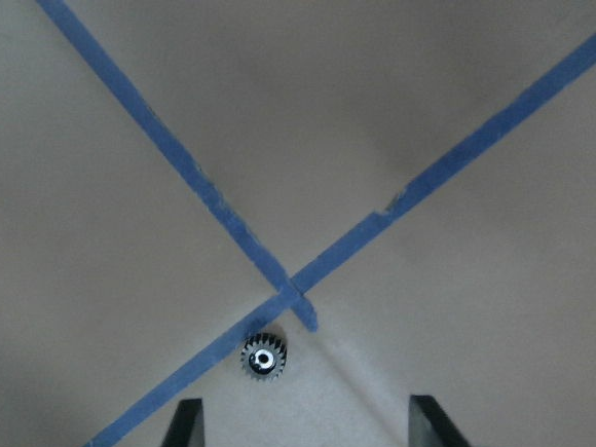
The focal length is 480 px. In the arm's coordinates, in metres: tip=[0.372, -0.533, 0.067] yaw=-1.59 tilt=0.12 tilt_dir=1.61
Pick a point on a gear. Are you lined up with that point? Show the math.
Gear: pixel (263, 355)
Going straight down, the gripper lands at: (311, 346)
Error right in the image ~ -0.023 m
Error up in the image ~ -0.003 m
Image right, in the arm's axes = (cos(yaw), sin(yaw)) = (cos(-1.59), sin(-1.59)) = (-0.019, -1.000)
Image up, in the arm's axes = (-sin(yaw), cos(yaw)) = (1.000, -0.019)
Move = error right * image right + error up * image up = -0.023 * (-0.019, -1.000) + (-0.003) * (1.000, -0.019) = (-0.003, 0.023) m
New position = tip + move = (0.372, -0.533) + (-0.003, 0.023) = (0.369, -0.510) m
Distance to move = sqrt((-0.003)**2 + 0.023**2) = 0.023 m
Lined up (within 0.02 m)? 0.023 >= 0.02, so no
